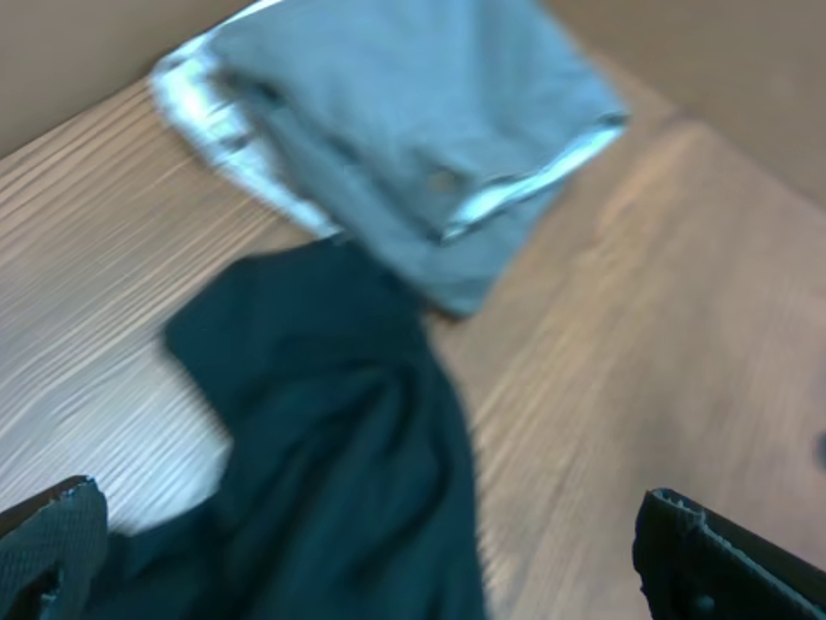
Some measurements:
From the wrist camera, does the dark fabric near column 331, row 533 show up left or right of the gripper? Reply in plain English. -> For alignment with the dark fabric near column 331, row 533, the direction of travel is left.
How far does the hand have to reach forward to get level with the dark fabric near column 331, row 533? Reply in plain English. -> The forward distance from the fingertips along the approach axis to the dark fabric near column 331, row 533 is 16.3 centimetres.
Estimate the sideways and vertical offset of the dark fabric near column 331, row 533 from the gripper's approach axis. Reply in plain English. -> The in-plane displacement from the gripper axis to the dark fabric near column 331, row 533 amounts to 2.4 centimetres to the left and 18.5 centimetres down.
